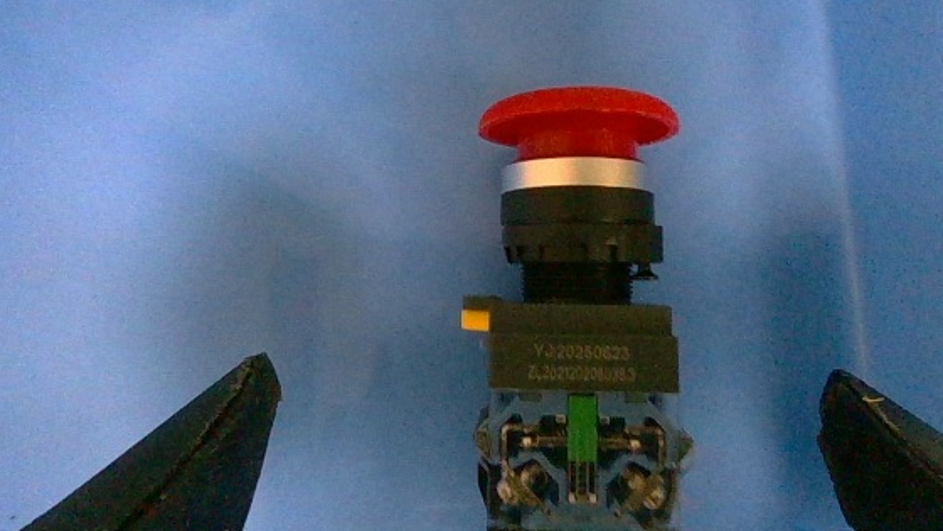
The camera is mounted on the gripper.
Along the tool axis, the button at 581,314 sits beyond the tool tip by 0.01 m.
